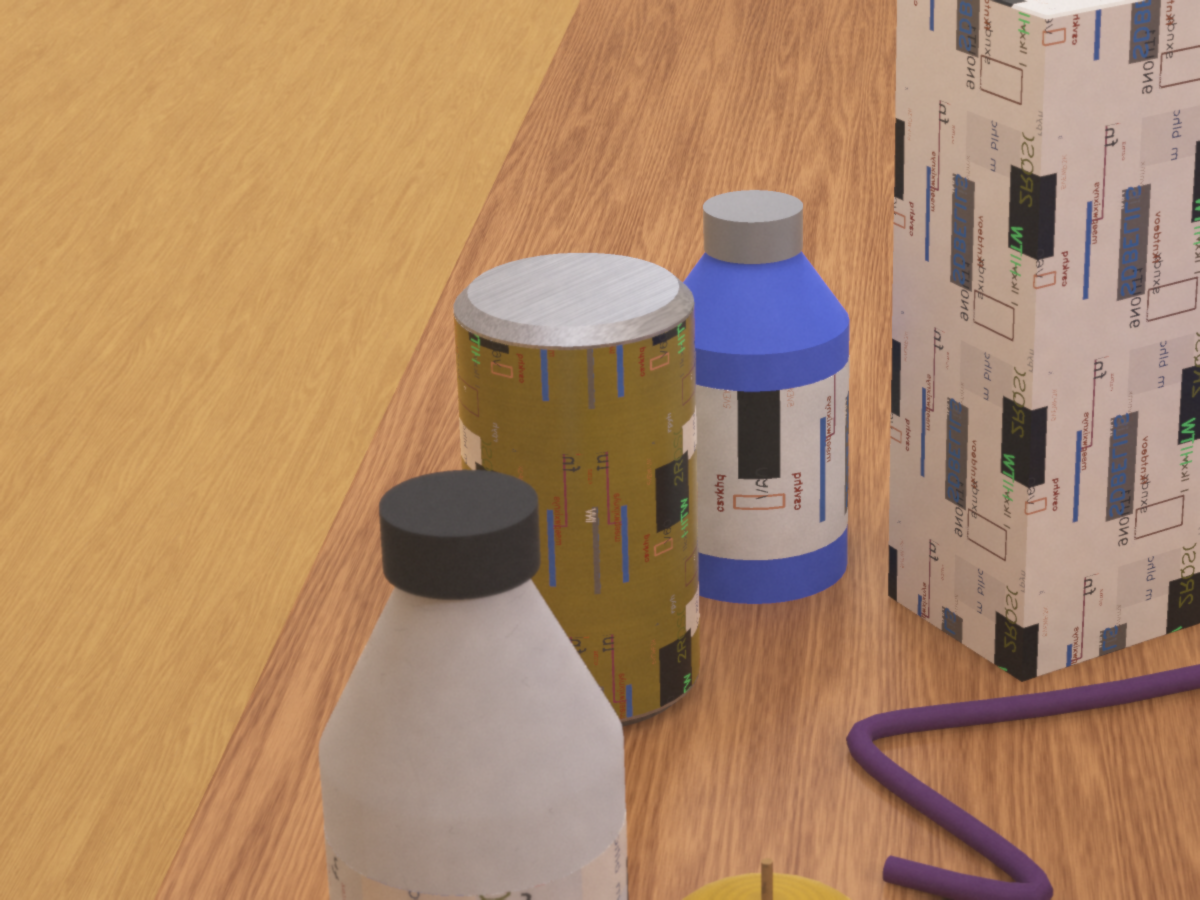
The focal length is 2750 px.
> how much further is the can at [596, 454] than the bottle at [470, 719] from the cam
I need it in metres. Format: JSON
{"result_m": 0.226}
> Next, the distance between the bottle at [470, 719] and the surface at [776, 319]. I need it in metres. Format: JSON
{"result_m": 0.324}
> what depth is the surface at [884, 261] at
I need it in metres. Format: JSON
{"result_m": 1.124}
> What's the straight distance from the can at [596, 454] over to the surface at [884, 261], in metres? Format: JSON
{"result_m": 0.411}
> Let me know the depth of the surface at [1103, 691]. I need it in metres. Format: JSON
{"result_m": 0.776}
> Would the surface at [1047, 72] be farther from the viewpoint than the surface at [218, 535]? Format: JSON
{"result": false}
> How far off is the surface at [582, 238] from whoever took this picture, in metres? Format: JSON
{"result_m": 1.160}
> Looking at this photo, what's the depth of the surface at [355, 618], in metres? Format: JSON
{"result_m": 0.844}
